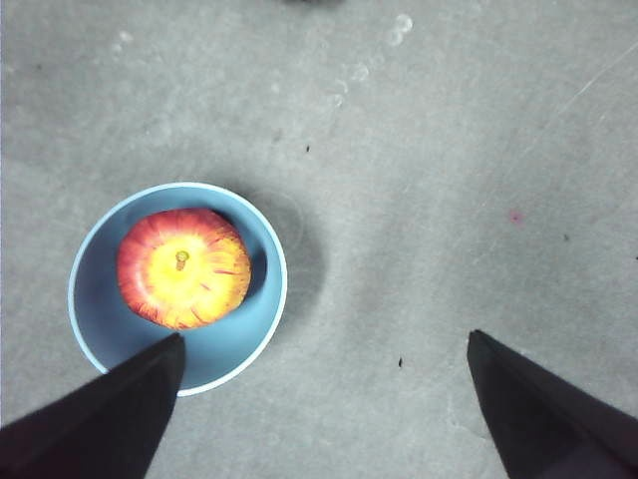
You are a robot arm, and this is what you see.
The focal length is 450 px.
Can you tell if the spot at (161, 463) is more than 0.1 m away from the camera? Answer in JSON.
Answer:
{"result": true}
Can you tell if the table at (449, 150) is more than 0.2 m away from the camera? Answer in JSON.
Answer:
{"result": true}
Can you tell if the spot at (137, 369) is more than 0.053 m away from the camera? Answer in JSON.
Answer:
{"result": true}
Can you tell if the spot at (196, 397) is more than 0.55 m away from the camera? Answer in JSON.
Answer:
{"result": false}
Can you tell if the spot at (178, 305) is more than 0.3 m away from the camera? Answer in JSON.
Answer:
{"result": false}
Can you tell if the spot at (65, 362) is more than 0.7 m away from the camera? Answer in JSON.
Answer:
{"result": false}
